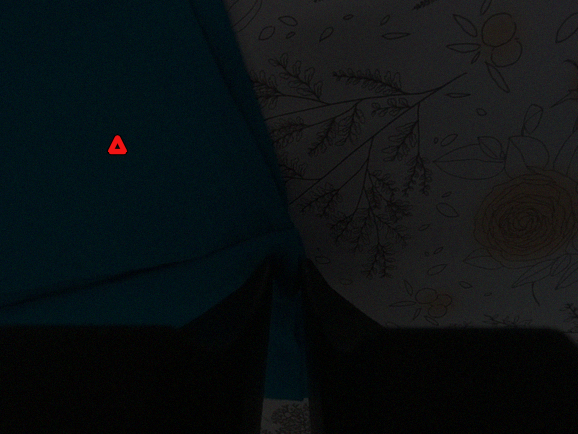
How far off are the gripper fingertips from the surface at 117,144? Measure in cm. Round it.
9

